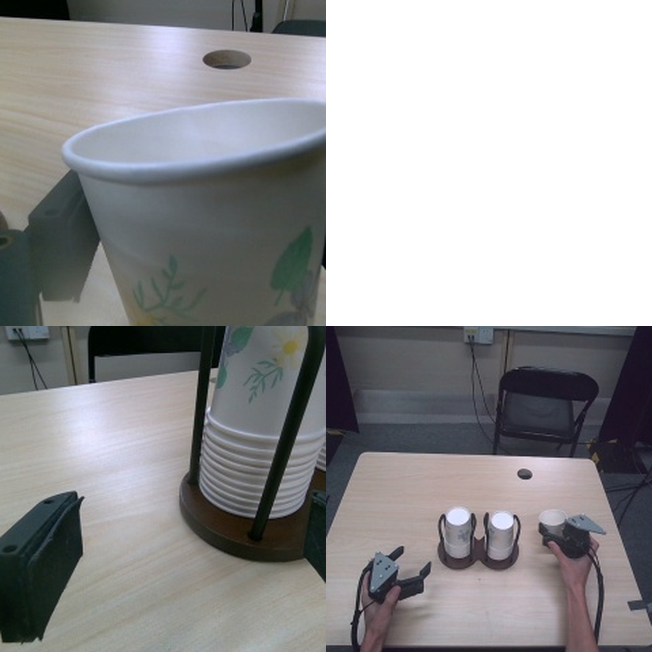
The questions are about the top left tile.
the single paper cup at pixel (212, 204) depth (from camera): 2.1 inches
depth reading for point (309, 166): 2.1 inches
distance from point (213, 215) to the single paper cup at pixel (212, 204): 0.1 inches
closer to camera (point (213, 215) vs point (81, 230)): point (213, 215)
3D distance between point (38, 30) and point (67, 278): 16.9 inches
range to point (67, 278): 2.8 inches
